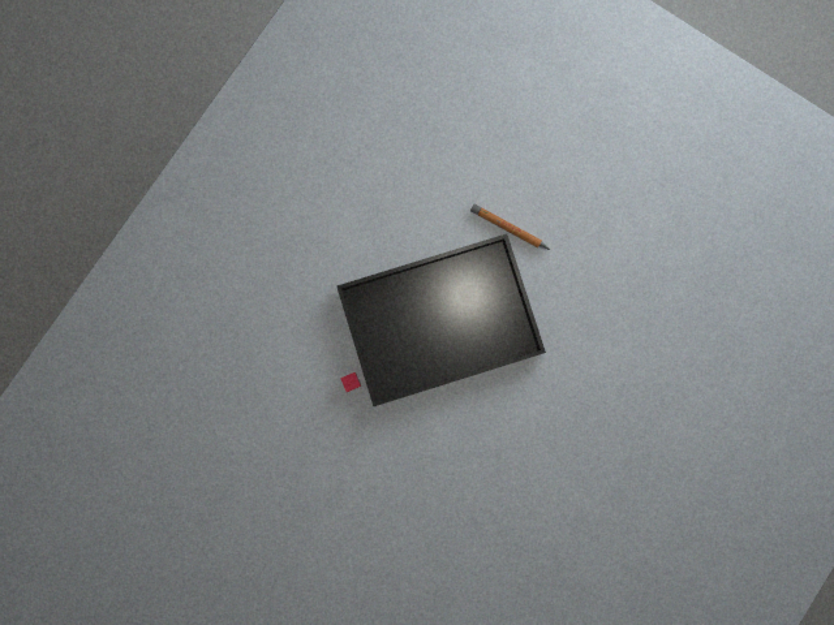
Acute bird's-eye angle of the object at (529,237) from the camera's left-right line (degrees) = 29°
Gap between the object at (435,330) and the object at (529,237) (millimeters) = 8 mm
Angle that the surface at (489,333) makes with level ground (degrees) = 0°
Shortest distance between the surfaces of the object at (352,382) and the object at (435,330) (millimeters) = 9 mm
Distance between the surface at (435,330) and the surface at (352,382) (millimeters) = 147 mm
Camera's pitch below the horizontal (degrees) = 85°
